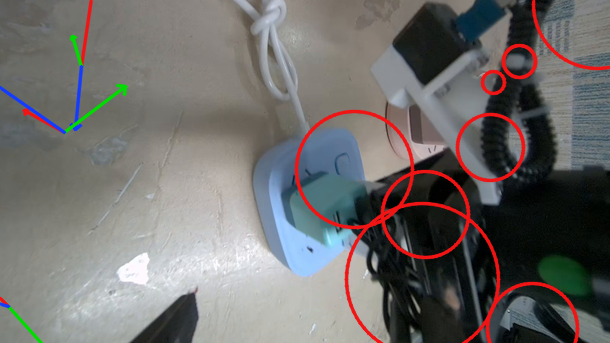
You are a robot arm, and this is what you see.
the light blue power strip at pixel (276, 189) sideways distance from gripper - 1.0in to the left.
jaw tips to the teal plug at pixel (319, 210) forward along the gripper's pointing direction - 2.2in.
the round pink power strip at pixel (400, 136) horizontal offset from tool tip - 4.3in to the right.
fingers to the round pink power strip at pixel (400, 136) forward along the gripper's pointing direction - 7.9in.
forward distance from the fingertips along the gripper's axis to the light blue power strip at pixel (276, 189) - 3.2in.
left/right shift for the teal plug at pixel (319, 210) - 0.2in to the right.
